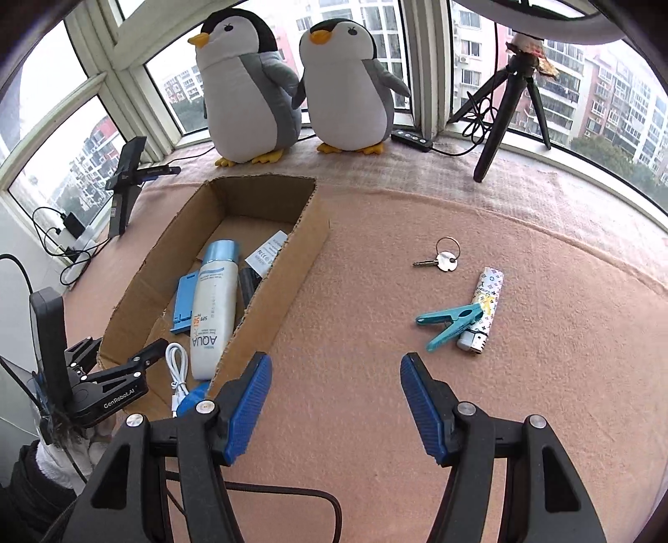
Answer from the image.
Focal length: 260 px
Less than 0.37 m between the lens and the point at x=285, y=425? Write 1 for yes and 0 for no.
1
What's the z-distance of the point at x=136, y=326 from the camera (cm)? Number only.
22.9
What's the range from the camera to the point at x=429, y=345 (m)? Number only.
0.182
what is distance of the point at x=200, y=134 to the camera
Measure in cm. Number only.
52.8
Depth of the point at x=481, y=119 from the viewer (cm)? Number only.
24.5
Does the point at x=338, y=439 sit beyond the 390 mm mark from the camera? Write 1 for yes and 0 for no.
0
